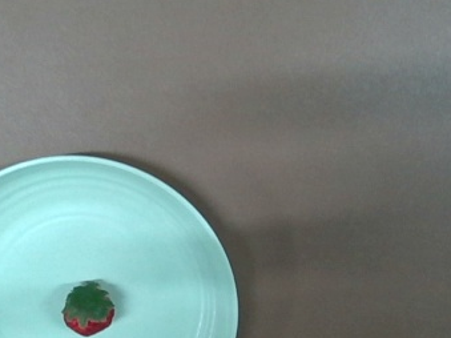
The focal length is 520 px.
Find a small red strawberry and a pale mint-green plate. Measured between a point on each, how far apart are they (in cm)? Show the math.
Small red strawberry: pixel (88, 310), depth ≈ 31.4 cm
Pale mint-green plate: pixel (49, 224), depth ≈ 32.6 cm
Offset in the image plane ≈ 5.9 cm
Depth offset = 32.6 - 31.4 = 1.2 cm
Straight-line distance = √(offset in the image plane² + depth offset²) = √(5.9² + 1.2²) = 6.0 cm
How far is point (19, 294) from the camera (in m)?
0.337
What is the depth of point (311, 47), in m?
0.307
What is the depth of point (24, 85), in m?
0.309
